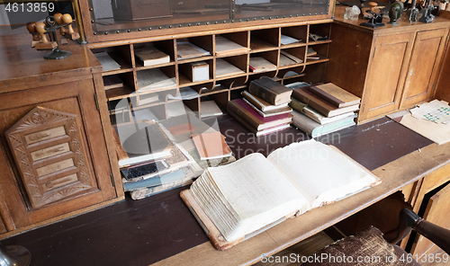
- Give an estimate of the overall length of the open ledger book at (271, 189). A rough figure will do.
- Around 0.6m
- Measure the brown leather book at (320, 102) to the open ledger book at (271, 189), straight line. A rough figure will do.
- Around 0.6m
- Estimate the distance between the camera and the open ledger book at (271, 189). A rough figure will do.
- Around 1.3m
